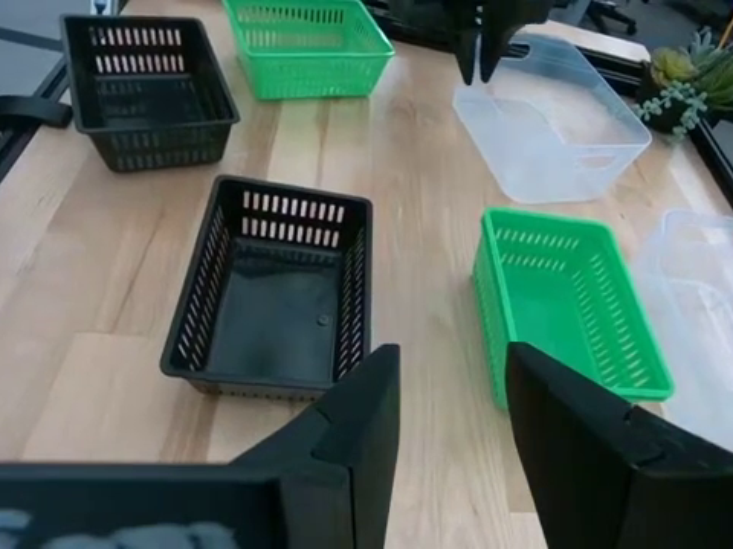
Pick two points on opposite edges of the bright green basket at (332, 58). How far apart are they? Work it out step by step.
Physical span ~ 14.9 cm
Edges: (237, 49), (393, 49)
Apparent span = 393 - 237 = 156 px
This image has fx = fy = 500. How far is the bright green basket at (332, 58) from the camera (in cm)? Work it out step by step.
Depth = focal length * physical span / apparent span = 500 * 14.9 / 156 = 47.8 cm
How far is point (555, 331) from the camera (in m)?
0.396
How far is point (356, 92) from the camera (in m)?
0.516
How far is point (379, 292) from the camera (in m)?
0.382
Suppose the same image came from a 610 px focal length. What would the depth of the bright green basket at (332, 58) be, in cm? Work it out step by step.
Depth = focal length * physical span / apparent span = 610 * 14.9 / 156 = 58.3 cm
